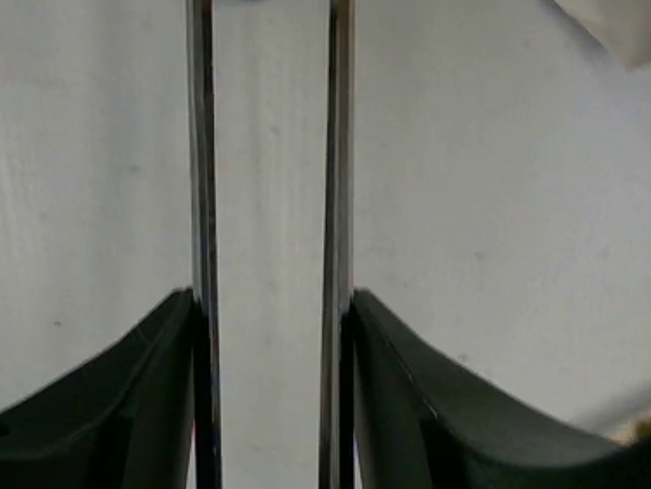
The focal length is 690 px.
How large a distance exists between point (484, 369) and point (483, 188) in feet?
0.291

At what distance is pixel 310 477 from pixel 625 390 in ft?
0.549

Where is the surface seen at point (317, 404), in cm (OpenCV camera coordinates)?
(-0.4, 7.3, 32.3)

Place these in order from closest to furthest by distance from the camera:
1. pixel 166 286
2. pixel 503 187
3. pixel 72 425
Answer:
1. pixel 72 425
2. pixel 166 286
3. pixel 503 187

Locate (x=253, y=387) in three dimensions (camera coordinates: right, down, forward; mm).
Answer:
(-33, 63, 311)

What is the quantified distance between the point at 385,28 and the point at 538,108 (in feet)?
0.268

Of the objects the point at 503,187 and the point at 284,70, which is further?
the point at 503,187

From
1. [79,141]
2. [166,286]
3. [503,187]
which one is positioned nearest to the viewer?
[79,141]

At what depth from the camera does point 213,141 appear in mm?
278

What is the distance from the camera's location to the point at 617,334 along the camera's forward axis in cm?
35.6

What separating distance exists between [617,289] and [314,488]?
176 mm

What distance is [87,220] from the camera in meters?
0.273

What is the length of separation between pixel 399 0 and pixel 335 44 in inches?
1.31

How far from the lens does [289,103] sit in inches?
11.12

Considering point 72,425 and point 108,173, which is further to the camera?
point 108,173

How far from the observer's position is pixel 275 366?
0.311 meters

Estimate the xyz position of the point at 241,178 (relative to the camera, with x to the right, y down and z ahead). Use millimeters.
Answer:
(-36, -28, 285)

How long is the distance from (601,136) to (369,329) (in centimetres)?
25.0

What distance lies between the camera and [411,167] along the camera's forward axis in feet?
0.998

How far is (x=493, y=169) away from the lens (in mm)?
315

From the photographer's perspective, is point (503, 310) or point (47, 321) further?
point (503, 310)

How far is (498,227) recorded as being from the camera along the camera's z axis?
0.323 metres

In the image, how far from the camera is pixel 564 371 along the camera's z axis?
353 mm
